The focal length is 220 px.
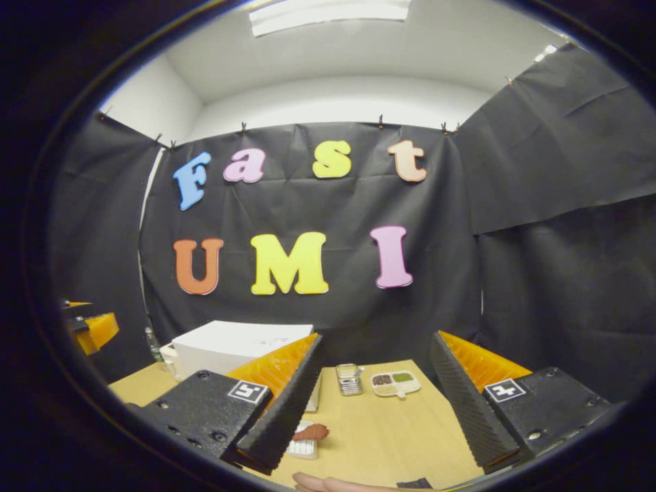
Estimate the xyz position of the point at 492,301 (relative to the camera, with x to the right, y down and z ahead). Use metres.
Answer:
(0.687, 0.274, 0.711)

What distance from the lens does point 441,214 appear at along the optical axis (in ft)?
3.020

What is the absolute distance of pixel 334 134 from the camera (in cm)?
106.0

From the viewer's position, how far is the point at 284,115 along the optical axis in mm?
1149

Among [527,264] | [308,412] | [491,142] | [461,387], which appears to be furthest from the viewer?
[491,142]

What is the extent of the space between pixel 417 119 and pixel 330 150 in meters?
0.612

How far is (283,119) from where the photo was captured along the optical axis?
114.0cm

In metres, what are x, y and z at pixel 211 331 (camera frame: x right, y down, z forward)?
(-0.429, 0.330, 0.642)

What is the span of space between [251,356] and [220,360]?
117 millimetres

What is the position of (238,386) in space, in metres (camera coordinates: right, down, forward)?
(-0.043, 0.067, 0.071)

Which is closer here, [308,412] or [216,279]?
[308,412]

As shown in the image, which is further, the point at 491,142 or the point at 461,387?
the point at 491,142

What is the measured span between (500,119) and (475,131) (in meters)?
0.190

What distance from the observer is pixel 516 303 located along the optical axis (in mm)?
567

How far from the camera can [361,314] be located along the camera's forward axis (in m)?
0.892

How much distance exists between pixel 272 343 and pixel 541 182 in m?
1.047

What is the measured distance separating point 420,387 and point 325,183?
102.8cm

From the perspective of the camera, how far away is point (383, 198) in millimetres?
975

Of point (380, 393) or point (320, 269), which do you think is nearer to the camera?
point (380, 393)

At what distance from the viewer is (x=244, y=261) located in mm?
959

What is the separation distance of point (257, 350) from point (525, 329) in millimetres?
907

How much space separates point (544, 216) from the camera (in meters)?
0.444

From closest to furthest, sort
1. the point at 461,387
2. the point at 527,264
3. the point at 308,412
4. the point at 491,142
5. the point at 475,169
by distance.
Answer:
the point at 461,387 < the point at 308,412 < the point at 527,264 < the point at 491,142 < the point at 475,169
